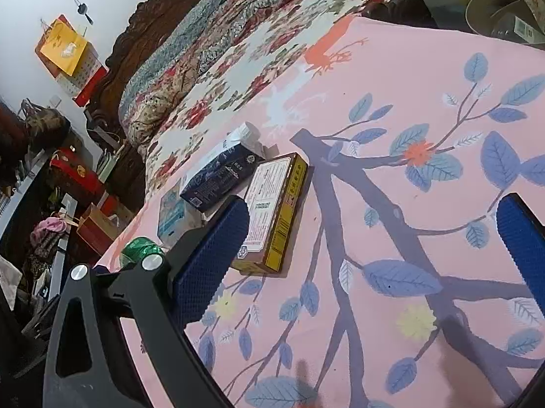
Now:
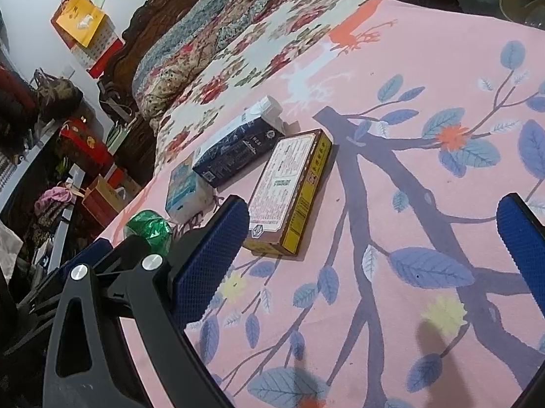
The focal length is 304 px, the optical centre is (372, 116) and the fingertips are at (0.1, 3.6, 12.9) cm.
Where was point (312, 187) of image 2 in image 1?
[291, 207]
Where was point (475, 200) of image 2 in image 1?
[440, 212]
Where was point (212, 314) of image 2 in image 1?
[208, 331]
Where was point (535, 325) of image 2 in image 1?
[503, 327]
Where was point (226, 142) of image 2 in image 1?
[209, 168]
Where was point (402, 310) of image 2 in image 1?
[377, 319]
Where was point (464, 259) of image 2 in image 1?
[431, 269]
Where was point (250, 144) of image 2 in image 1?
[232, 169]
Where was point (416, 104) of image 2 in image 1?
[385, 123]
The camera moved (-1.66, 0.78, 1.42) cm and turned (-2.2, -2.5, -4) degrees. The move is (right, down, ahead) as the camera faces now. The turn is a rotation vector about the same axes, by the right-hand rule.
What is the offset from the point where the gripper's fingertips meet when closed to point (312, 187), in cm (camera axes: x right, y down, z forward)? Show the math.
In image 1: (291, 207)
Lens distortion: too large to triangulate
Depth by eye ≈ 25.7 cm
Right of the camera ≈ -5.3 cm
Down from the camera ≈ 6.1 cm
From the fingertips = (right, down, depth) − fingertips = (-5.3, 6.1, 25.7) − (0.1, 3.6, 12.9) = (-5.4, 2.5, 12.8) cm
Would closing now pinch that exact spot? no
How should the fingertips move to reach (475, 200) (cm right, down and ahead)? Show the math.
In image 1: (440, 212)
Lens distortion: too large to triangulate
Depth by eye ≈ 19.1 cm
Right of the camera ≈ 6.9 cm
Down from the camera ≈ 5.6 cm
From the fingertips = (right, down, depth) − fingertips = (6.9, 5.6, 19.1) − (0.1, 3.6, 12.9) = (6.8, 2.0, 6.2) cm
Would closing now pinch that exact spot? no
